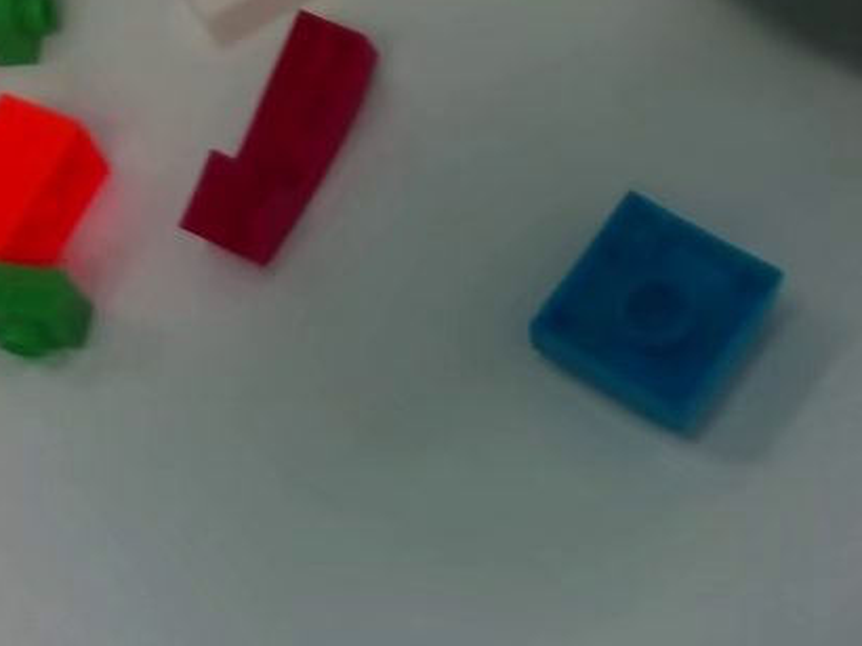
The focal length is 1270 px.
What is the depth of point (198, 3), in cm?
26.1
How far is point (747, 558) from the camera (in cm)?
21.7
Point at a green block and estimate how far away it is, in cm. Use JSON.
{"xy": [32, 310], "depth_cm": 23.4}
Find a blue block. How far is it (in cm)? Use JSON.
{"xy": [659, 314], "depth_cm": 22.0}
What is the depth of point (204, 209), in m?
0.242
